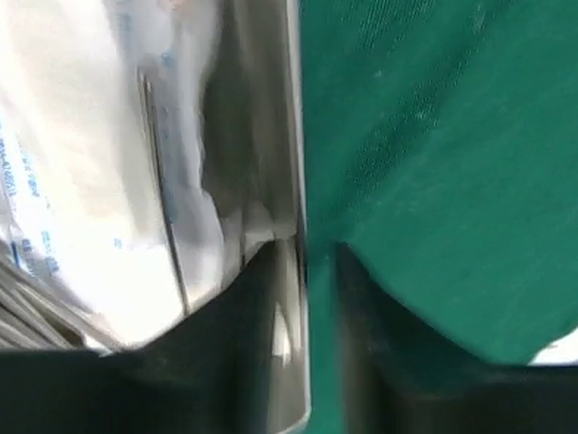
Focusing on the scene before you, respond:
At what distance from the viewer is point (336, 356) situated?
26.3 cm

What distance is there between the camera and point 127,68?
11.1 cm

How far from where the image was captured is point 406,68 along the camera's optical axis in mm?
143

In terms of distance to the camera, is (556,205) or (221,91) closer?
(221,91)

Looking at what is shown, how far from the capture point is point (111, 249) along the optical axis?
5.52 inches

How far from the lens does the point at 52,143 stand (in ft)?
0.385

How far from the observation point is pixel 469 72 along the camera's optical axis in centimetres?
15.3

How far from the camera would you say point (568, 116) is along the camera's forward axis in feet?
0.616

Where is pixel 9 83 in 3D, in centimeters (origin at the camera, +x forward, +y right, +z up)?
(10.6, -5.1, 2.5)

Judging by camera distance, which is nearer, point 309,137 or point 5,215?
point 5,215

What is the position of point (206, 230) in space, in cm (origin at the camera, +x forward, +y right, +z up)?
(14.7, -2.1, -0.3)

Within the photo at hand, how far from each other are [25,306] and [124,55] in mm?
75

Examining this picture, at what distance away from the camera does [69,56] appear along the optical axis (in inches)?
4.18

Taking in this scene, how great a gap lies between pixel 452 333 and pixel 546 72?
169mm

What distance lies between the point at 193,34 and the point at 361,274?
0.192 feet

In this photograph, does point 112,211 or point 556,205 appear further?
point 556,205

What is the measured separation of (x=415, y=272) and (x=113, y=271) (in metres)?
0.127
